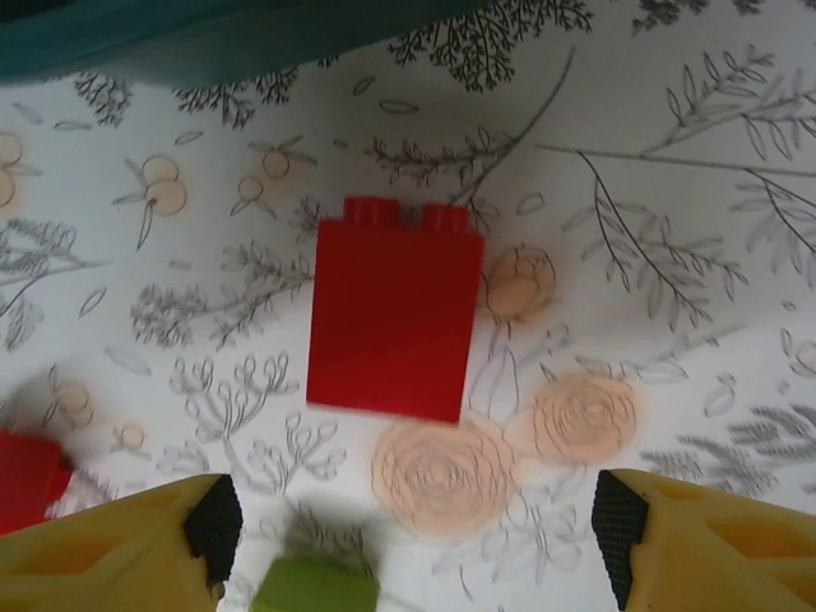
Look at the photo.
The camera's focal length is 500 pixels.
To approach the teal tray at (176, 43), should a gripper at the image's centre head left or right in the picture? left
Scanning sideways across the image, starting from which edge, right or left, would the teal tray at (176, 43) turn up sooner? left
